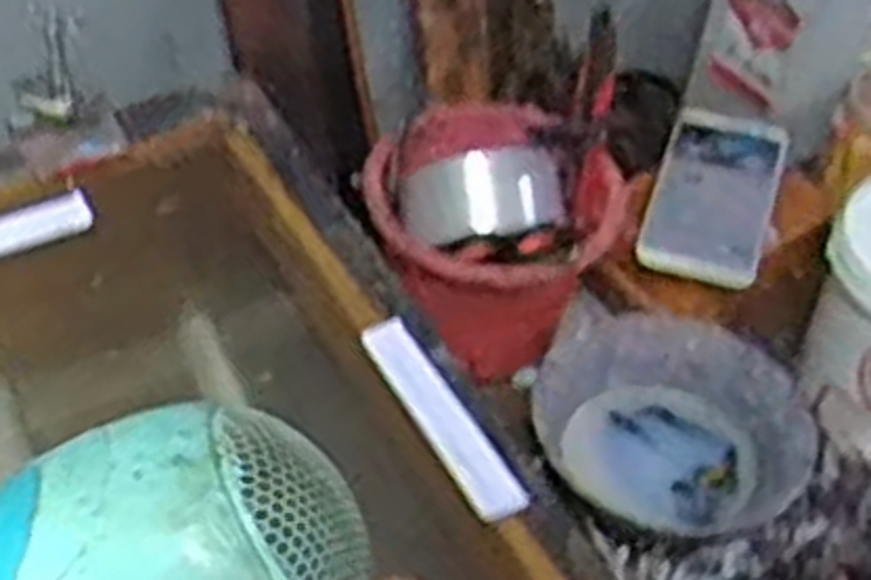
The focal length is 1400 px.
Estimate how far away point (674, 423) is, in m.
0.811
